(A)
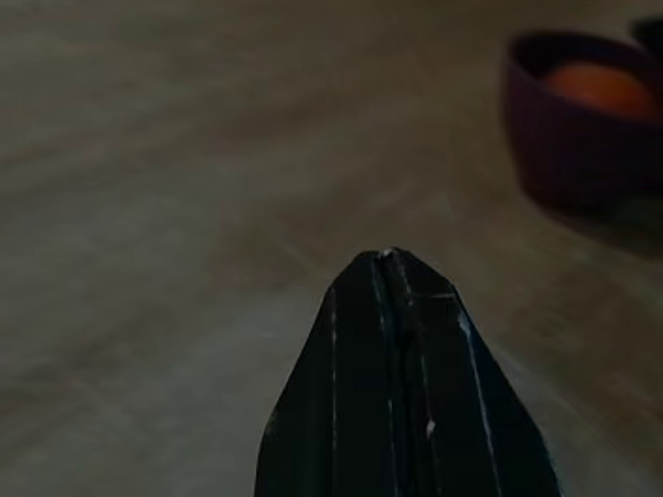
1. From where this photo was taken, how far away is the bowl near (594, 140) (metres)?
0.329 m
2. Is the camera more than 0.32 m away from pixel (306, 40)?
yes
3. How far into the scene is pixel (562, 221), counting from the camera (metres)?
0.364 m
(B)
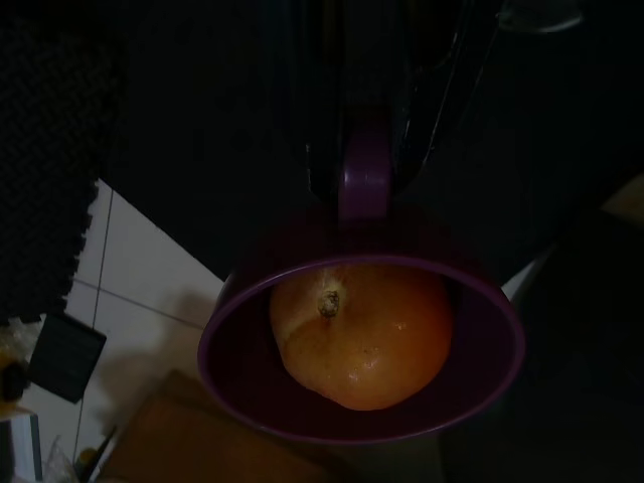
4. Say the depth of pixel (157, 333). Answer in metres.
0.486 m
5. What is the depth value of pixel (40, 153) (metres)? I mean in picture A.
0.347 m
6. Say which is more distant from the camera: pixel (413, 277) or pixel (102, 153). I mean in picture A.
pixel (102, 153)
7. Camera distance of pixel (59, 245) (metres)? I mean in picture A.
0.299 m
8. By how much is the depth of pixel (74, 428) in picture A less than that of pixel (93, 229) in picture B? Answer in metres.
0.200 m
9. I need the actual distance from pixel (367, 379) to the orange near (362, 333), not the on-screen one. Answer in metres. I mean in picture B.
0.013 m
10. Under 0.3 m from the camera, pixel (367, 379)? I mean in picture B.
yes
